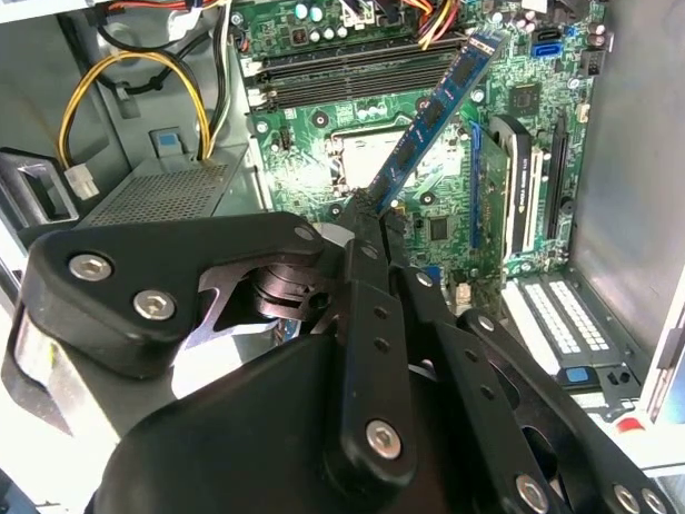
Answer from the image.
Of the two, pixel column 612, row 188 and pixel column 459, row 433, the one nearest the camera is pixel column 459, row 433.
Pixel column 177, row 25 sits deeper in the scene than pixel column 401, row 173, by 132 mm.
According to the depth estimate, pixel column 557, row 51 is 292 mm from the camera.
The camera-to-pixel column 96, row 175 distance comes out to 291 mm.
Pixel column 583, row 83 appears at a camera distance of 307 mm.
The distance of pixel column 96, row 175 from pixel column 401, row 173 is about 230 mm.
